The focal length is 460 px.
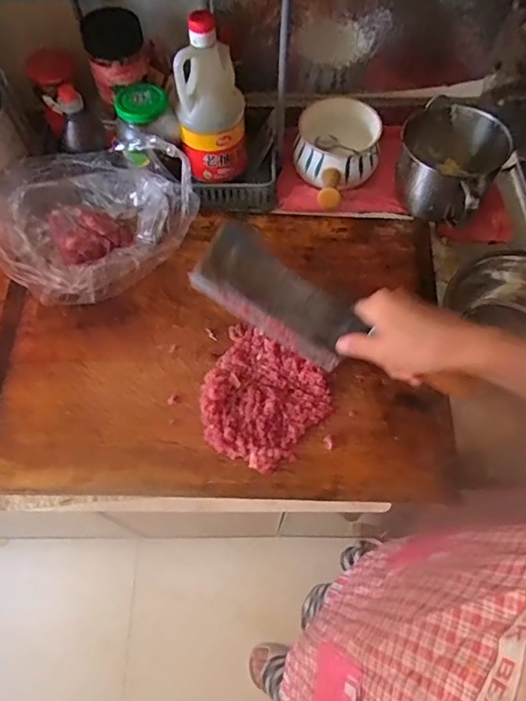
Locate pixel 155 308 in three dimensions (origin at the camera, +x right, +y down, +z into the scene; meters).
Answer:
(-0.134, -0.051, 0.577)

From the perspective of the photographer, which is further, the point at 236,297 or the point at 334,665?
the point at 334,665

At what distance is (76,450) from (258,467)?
7.83 inches

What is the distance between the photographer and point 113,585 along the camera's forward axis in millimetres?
1160

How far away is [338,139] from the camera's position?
783 millimetres

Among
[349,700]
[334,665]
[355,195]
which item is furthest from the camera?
[355,195]

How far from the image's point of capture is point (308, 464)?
493 mm

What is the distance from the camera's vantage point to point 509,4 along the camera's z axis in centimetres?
65.4

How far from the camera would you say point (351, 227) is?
0.645 metres

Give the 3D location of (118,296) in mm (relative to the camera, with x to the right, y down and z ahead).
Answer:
(-181, -67, 582)

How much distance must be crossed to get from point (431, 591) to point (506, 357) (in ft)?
0.649

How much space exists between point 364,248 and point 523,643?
49.1 centimetres

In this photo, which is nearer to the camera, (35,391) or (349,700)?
(349,700)

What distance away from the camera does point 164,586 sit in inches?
45.97

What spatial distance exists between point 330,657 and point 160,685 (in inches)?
31.77

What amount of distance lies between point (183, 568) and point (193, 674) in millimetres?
246

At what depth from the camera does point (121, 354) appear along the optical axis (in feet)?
1.797

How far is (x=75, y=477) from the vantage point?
47.9 centimetres

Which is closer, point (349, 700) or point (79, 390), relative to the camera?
point (349, 700)

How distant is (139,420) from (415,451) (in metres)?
0.309

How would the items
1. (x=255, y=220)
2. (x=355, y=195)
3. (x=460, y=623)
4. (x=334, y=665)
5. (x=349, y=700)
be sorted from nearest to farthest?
(x=460, y=623)
(x=349, y=700)
(x=334, y=665)
(x=255, y=220)
(x=355, y=195)

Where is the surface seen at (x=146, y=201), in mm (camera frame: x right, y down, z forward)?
(-152, -192, 611)

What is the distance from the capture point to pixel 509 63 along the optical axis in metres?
0.714
